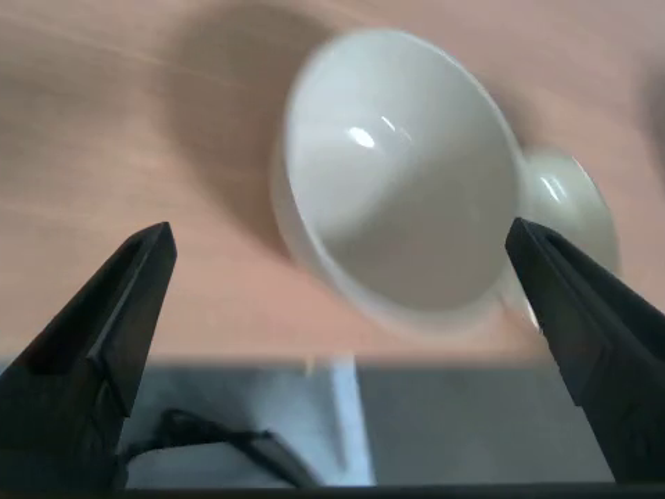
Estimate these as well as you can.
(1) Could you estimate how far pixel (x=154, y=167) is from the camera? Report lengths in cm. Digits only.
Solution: 20.3
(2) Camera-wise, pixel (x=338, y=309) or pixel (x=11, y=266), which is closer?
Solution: pixel (x=11, y=266)
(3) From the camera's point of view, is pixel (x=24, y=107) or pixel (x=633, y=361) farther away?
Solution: pixel (x=24, y=107)
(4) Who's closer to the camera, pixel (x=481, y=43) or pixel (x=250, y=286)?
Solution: pixel (x=250, y=286)
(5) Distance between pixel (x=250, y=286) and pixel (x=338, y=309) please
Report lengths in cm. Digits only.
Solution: 5.2
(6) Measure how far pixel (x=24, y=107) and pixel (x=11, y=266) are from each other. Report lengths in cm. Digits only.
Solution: 6.7
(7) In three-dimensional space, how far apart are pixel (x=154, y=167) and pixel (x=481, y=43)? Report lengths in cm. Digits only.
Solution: 29.5
